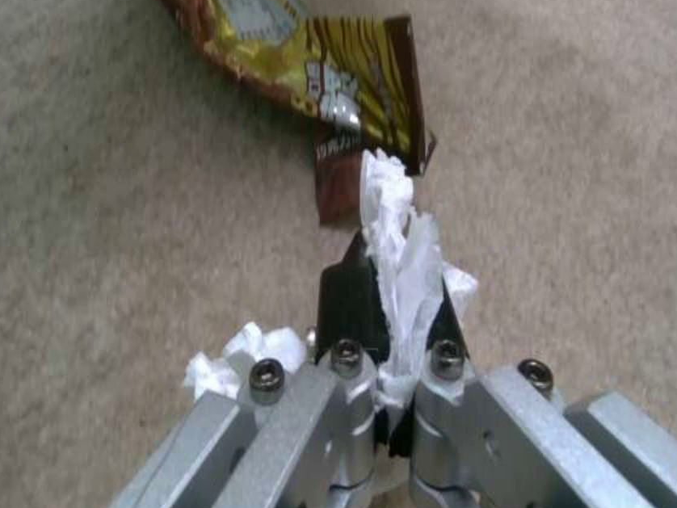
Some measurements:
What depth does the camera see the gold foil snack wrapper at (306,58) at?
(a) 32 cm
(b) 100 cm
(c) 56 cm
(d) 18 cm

d

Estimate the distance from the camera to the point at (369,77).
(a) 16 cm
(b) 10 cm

a

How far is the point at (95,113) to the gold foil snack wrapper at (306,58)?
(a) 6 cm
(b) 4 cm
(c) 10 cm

c

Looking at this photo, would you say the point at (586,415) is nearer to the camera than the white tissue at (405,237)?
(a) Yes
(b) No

a

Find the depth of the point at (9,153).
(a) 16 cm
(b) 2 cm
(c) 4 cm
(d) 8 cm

a

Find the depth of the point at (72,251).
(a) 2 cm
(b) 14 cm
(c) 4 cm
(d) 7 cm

b

